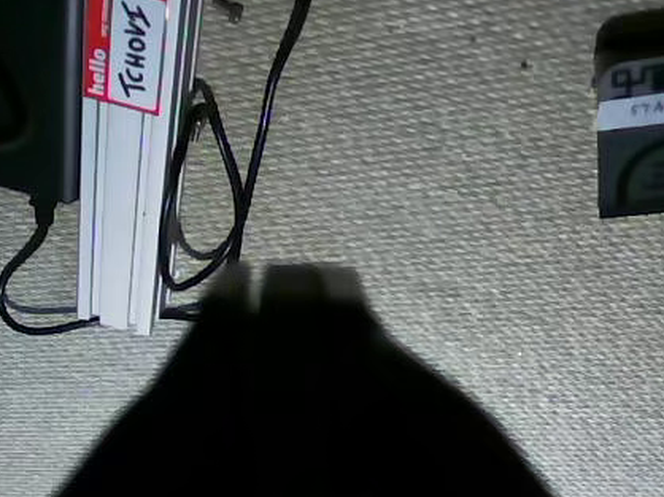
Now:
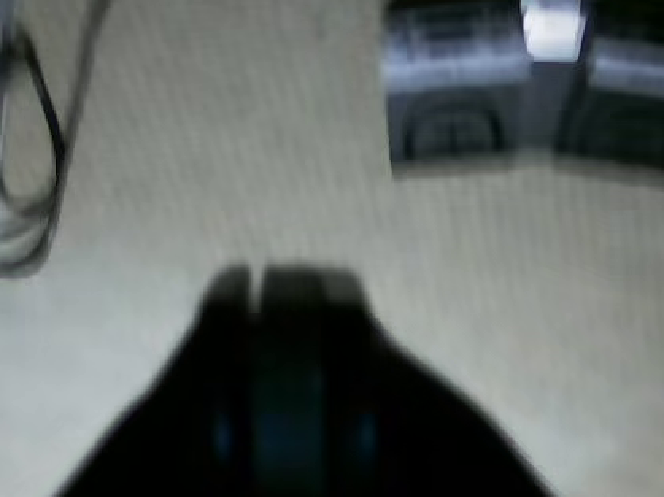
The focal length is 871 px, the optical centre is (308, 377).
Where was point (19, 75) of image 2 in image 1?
[201, 131]
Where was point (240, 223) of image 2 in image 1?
[427, 266]
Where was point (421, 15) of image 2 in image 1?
[645, 43]
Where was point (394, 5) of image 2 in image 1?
[612, 35]
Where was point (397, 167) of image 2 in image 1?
[606, 207]
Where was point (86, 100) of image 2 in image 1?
[266, 147]
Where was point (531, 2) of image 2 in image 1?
out of view
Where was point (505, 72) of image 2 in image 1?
out of view
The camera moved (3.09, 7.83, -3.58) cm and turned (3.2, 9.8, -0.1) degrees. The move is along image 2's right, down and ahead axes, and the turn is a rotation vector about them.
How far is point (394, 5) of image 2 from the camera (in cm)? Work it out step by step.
Match in image 1: (612, 35)
Lens distortion: small
With the camera's turn undone = (612, 35) rotated by (-3.2, -9.8, 0.1) degrees = (449, 104)
Parallax in y = 104 - 5 = 99 px
Pixels from centre = 104 - 377 = -273 px
Depth = (focal length * move down - pixels from centre * move ahead) / parallax = (871 * 7.83 - (-273) * (-3.58)) / 99 = (6819.93 - 977.34) / 99 = 5842.59 / 99 = 59.0 cm
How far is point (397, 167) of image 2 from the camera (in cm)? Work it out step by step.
Match in image 1: (606, 207)
Lens distortion: small
With the camera's turn undone = (606, 207) rotated by (-3.2, -9.8, 0.1) degrees = (446, 263)
Parallax in y = 263 - 167 = 96 px
Pixels from centre = 263 - 377 = -114 px
Depth = (focal length * move down - pixels from centre * move ahead) / parallax = (871 * 7.83 - (-114) * (-3.58)) / 96 = (6819.93 - 408.12) / 96 = 6411.81 / 96 = 66.8 cm
